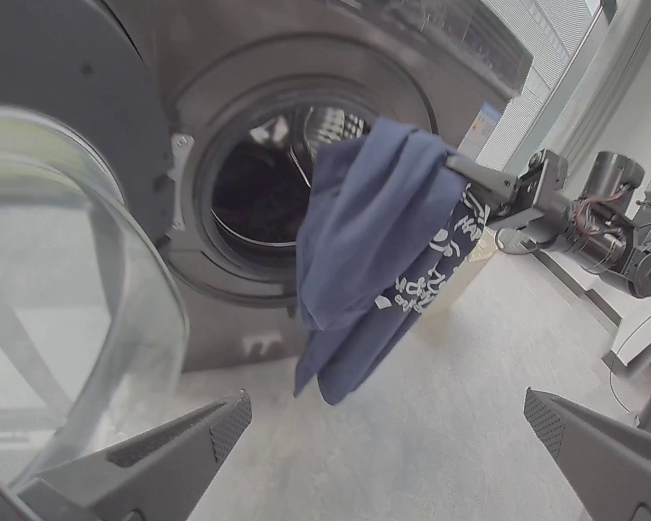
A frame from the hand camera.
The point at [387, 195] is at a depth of 24.8 cm.
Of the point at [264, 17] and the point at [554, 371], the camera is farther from the point at [554, 371].
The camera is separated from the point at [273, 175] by 65.3 cm.
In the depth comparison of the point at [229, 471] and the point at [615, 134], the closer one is the point at [229, 471].
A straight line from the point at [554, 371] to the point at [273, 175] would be 139.1 cm long.
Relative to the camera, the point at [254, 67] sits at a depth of 27.5 cm.
